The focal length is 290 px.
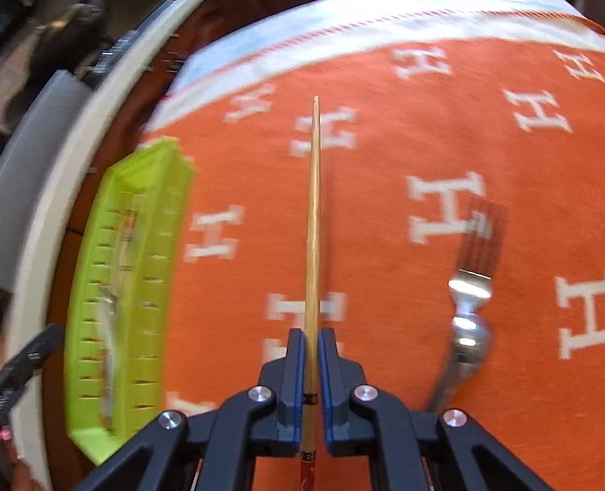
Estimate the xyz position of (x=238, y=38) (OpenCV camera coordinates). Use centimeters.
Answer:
(-10.8, -34.7, 38.5)

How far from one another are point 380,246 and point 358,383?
0.097 m

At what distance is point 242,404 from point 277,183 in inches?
6.71

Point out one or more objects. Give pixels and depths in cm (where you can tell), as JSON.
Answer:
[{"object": "fork", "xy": [470, 314], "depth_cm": 12.7}, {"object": "orange cloth", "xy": [522, 200], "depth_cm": 13.5}, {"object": "lacquered wooden chopstick", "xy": [314, 219]}]

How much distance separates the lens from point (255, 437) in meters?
0.065

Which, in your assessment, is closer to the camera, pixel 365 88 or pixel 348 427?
pixel 348 427

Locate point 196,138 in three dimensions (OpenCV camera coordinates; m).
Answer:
(-0.117, -0.119, 0.292)

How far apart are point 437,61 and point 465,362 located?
238 millimetres

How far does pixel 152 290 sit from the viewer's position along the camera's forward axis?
206 millimetres

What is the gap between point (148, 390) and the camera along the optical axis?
7.19 inches

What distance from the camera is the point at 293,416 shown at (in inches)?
2.81

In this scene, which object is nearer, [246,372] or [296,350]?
[296,350]

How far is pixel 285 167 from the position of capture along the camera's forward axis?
0.218m

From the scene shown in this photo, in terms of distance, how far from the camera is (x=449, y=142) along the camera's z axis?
0.169 m

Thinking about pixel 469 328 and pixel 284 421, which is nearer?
pixel 284 421

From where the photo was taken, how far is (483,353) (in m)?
0.116

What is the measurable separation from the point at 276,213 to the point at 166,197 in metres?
0.103

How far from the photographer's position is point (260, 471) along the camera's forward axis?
14.2 cm
